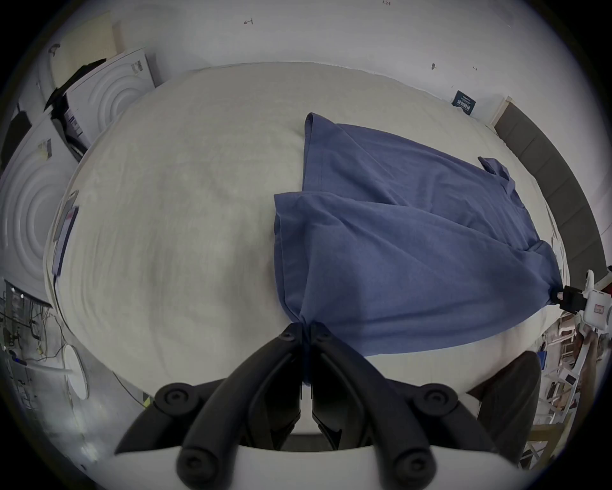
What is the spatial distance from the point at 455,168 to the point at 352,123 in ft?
0.656

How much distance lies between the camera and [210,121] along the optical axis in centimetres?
23.7

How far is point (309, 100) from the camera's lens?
27.8 cm

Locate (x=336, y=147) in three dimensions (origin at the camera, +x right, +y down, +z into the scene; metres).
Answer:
(0.039, -0.125, 0.208)

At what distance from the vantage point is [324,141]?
0.709ft

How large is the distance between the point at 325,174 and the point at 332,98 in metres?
0.245

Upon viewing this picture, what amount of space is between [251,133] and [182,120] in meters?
0.186

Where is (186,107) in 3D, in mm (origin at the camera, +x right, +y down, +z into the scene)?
(-268, -311, 269)

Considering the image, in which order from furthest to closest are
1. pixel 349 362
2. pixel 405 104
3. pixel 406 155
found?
pixel 405 104
pixel 406 155
pixel 349 362

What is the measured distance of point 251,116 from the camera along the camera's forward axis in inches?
9.50

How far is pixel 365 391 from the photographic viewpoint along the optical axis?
4.8 cm

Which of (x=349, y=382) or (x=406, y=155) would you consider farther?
(x=406, y=155)

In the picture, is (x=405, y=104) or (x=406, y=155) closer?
(x=406, y=155)

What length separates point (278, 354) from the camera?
0.238 feet

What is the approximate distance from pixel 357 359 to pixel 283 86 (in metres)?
0.491

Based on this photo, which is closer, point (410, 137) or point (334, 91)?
point (410, 137)

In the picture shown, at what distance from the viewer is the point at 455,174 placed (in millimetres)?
228

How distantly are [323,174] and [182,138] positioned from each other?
0.800 feet

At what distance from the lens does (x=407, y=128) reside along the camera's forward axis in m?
0.270

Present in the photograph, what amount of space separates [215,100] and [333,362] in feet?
1.555

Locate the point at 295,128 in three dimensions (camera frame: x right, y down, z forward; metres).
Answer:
(-0.016, -0.174, 0.232)

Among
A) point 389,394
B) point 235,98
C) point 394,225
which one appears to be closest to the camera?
point 389,394

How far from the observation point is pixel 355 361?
6.7cm
